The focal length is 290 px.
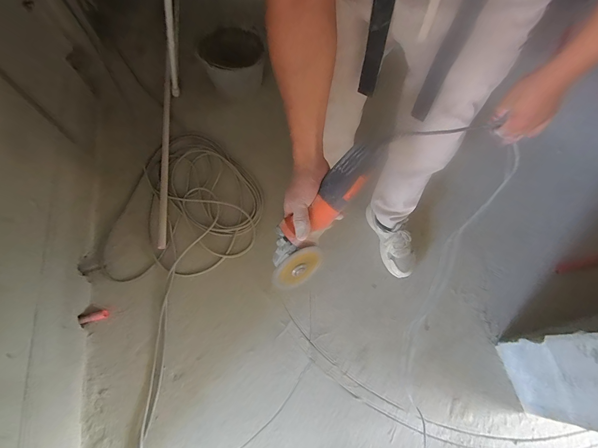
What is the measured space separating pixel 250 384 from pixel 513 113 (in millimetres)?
955

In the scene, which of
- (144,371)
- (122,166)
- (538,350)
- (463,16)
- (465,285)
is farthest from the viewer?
(122,166)

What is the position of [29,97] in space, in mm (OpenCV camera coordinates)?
(-961, -451, 1026)

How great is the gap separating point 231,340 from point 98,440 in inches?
17.61

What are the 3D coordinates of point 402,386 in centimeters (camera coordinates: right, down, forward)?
(31.5, 49.7, 87.8)

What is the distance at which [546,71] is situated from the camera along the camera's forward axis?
46.9 cm

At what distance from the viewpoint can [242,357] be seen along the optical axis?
2.995ft

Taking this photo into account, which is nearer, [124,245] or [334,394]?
[334,394]

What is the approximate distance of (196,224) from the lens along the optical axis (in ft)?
3.51

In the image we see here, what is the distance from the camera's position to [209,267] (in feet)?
3.35

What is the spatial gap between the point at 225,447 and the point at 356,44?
105.7 cm

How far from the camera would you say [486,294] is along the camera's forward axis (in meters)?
1.00

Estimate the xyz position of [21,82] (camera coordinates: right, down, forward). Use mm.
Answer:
(-1022, -519, 1057)

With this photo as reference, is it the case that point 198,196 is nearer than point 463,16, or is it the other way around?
point 463,16

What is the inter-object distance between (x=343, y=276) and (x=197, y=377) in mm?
569

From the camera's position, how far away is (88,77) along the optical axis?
142.0 cm

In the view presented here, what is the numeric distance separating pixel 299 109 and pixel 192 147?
0.92 meters

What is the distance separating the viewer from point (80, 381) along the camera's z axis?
872mm

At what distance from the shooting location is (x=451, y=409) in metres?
0.86

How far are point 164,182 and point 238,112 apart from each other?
0.44 m

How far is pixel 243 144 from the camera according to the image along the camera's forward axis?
1245 millimetres

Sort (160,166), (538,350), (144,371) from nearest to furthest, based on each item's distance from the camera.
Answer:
(538,350)
(144,371)
(160,166)

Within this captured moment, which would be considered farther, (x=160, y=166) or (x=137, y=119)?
(x=137, y=119)
